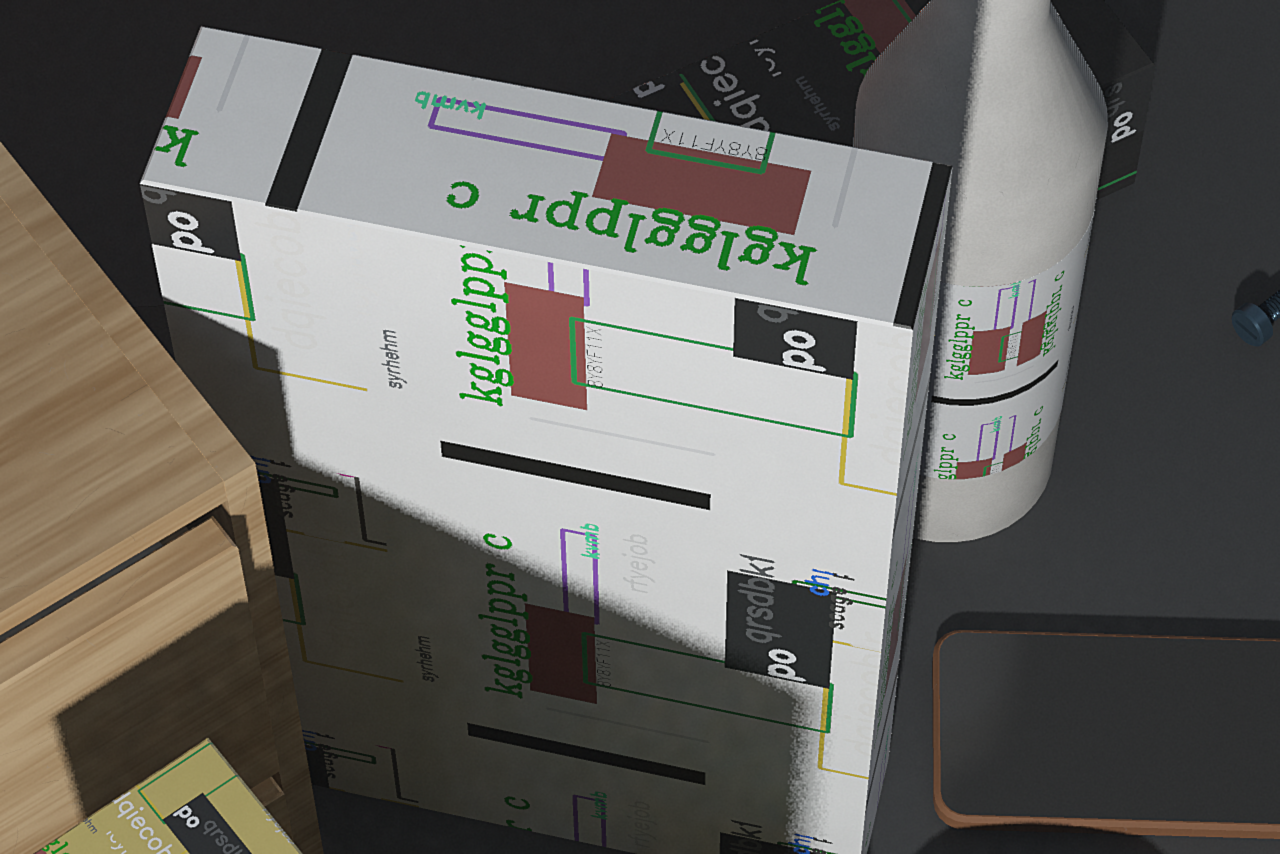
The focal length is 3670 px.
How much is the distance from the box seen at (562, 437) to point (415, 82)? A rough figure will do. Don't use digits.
four inches
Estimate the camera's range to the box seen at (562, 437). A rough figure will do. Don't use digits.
thirty-nine inches
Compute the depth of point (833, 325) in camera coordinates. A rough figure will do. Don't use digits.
thirty-six inches
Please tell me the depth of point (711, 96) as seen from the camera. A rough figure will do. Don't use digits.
fifty inches
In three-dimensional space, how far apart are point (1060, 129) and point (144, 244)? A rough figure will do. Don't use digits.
fifteen inches
